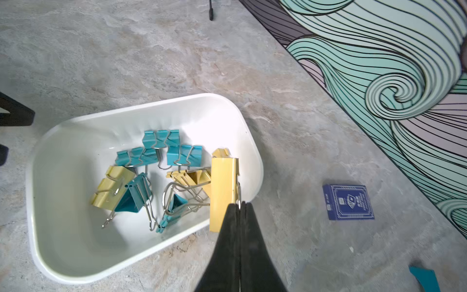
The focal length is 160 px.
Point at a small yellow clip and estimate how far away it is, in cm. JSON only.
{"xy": [107, 196], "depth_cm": 20.4}
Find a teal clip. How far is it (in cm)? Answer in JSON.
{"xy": [185, 155], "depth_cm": 25.5}
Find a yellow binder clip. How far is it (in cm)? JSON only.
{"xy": [224, 165], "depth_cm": 12.6}
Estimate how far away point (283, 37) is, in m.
0.460
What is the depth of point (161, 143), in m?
0.247
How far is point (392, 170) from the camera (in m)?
0.411
